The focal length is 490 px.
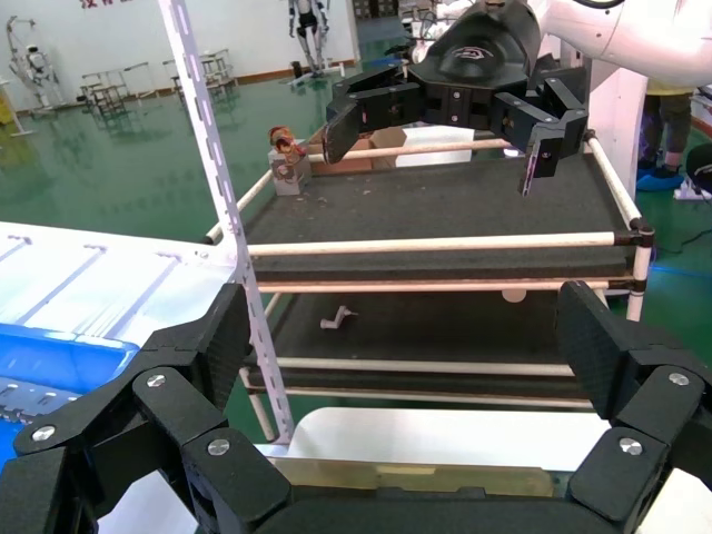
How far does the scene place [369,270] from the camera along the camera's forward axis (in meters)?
1.201

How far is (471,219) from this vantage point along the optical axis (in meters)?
1.326

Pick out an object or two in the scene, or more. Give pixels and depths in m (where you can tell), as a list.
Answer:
- grey slotted plate (6, 396): 0.458 m
- cart (445, 238)

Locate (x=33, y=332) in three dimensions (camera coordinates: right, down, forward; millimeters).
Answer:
(-298, 60, 454)

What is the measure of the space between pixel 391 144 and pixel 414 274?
835mm

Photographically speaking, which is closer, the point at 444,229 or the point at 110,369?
the point at 110,369

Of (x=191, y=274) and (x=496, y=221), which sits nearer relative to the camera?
(x=191, y=274)

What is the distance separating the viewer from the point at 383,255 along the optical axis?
1.224m

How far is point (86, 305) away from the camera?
2.011 ft

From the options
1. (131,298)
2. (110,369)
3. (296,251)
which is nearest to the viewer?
(110,369)

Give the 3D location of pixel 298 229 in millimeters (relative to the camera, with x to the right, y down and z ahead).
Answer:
(-165, -108, 1412)

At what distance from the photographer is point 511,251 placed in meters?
1.157

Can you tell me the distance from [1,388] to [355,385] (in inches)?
41.79

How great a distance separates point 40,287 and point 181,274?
0.584ft

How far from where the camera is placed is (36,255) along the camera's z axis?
70.6cm

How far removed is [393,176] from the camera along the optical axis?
167.2cm

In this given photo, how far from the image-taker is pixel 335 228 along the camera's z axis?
1.385 meters

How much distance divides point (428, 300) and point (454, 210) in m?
0.415
